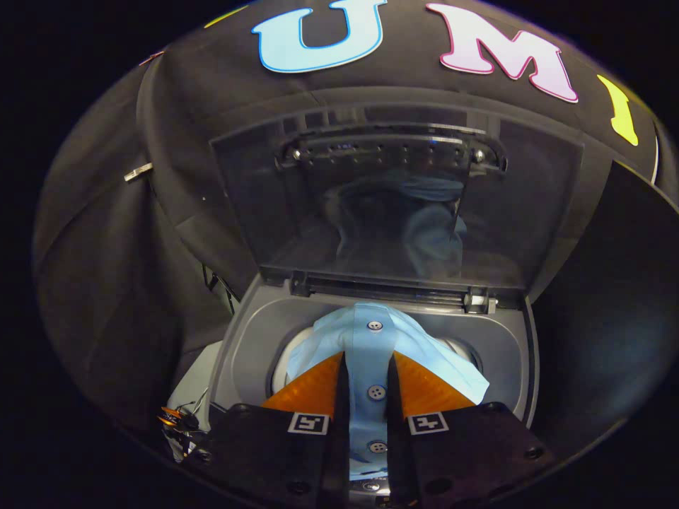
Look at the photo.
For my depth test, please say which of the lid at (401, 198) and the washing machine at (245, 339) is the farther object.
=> The washing machine.
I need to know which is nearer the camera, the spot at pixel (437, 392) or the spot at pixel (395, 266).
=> The spot at pixel (437, 392).
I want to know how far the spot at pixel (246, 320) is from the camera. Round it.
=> 28 cm.
